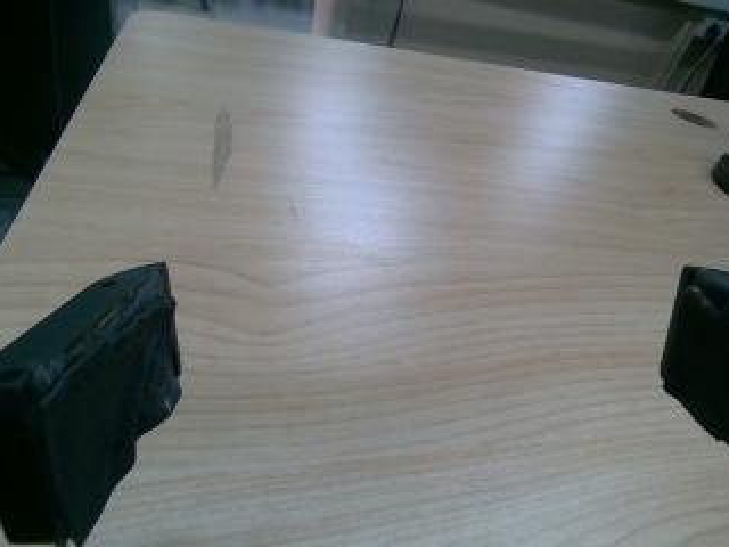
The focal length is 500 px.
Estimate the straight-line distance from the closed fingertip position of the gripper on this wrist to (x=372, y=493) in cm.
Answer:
6.0

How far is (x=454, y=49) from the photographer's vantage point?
1.567m

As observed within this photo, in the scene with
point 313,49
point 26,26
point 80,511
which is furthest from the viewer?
point 26,26

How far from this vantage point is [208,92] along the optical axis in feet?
1.040

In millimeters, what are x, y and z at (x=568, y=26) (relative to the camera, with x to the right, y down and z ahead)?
(663, -803, 1590)

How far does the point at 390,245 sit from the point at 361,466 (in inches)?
4.30

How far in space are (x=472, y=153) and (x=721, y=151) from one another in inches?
11.08

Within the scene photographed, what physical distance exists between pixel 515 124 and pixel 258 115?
0.201 m

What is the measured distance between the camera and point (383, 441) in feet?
0.471

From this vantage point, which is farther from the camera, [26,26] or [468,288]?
[26,26]

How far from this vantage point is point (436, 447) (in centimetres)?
14.5

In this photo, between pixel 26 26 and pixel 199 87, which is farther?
pixel 26 26

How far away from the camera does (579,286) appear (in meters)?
0.226

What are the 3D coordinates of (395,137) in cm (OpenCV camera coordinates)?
(2.0, -8.7, 31.8)

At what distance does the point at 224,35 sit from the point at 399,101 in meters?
0.166

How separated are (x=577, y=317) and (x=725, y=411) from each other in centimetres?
13.8

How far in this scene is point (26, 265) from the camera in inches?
6.71

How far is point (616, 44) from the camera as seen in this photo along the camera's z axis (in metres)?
1.657

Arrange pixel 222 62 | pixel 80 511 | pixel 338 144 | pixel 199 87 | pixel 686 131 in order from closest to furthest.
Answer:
pixel 80 511, pixel 338 144, pixel 199 87, pixel 222 62, pixel 686 131

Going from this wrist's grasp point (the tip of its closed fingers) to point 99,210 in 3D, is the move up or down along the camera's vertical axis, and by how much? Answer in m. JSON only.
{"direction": "up", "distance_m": 0.028}

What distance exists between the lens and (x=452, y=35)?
5.047 feet

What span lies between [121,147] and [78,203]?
53 mm

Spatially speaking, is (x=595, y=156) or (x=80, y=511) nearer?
(x=80, y=511)

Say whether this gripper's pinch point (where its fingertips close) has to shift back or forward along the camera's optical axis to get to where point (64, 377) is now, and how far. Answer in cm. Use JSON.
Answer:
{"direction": "back", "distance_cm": 5.1}

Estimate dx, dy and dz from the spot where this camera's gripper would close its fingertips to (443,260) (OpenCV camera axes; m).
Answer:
(0.024, -0.008, 0.109)

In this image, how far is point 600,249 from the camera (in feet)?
0.844

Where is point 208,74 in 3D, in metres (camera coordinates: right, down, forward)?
(-0.107, -0.137, 0.339)
